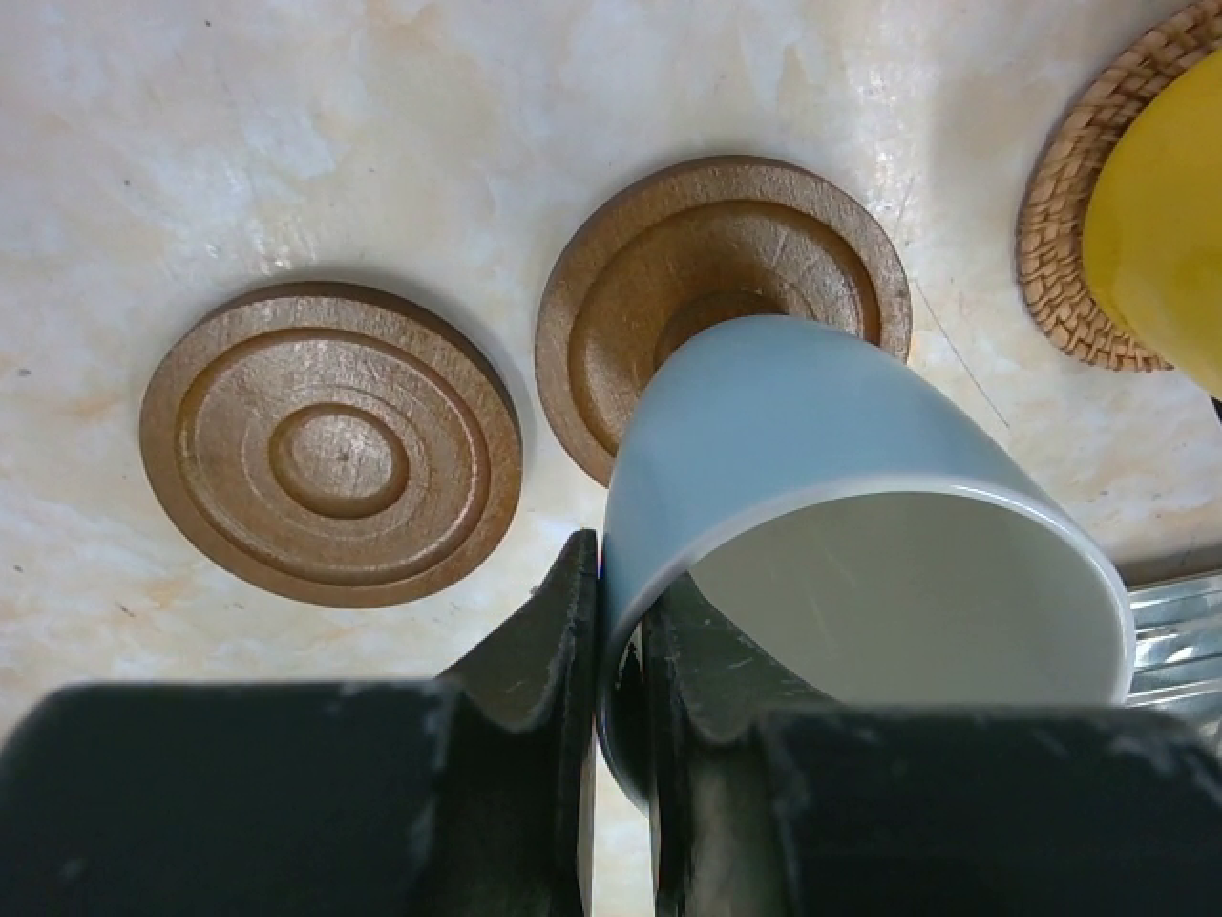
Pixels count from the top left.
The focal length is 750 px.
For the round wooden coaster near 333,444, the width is 11 centimetres.
